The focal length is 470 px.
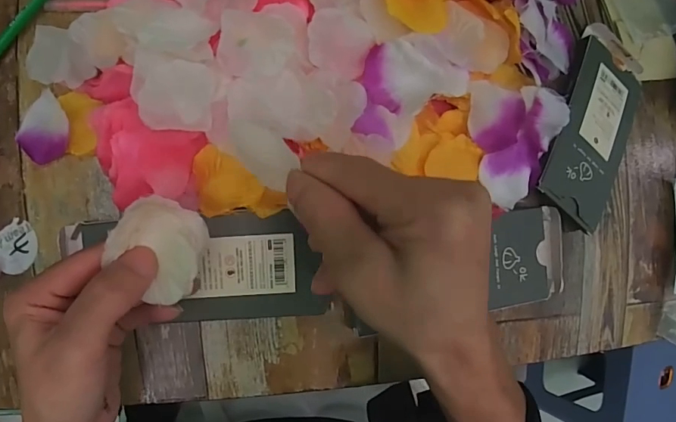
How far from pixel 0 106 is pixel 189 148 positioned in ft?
0.481

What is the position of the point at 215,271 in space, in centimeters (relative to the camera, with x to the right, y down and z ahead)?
(-7.2, 3.5, 26.6)

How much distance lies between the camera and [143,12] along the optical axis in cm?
23.6

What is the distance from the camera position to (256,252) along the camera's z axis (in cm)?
27.2

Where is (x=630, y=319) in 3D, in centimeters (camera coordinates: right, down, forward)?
(27.0, 7.7, 35.5)

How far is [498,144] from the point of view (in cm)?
29.8

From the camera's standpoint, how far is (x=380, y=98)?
10.49 inches

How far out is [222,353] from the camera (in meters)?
0.283

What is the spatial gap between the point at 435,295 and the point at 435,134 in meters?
0.138

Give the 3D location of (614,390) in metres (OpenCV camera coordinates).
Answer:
(0.557, 0.300, 0.745)

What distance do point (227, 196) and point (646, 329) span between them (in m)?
0.382

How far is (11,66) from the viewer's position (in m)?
0.255

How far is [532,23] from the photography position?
27.2 centimetres

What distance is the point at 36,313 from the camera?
7.13 inches

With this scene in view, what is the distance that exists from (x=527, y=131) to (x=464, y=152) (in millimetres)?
52

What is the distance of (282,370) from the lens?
292 mm
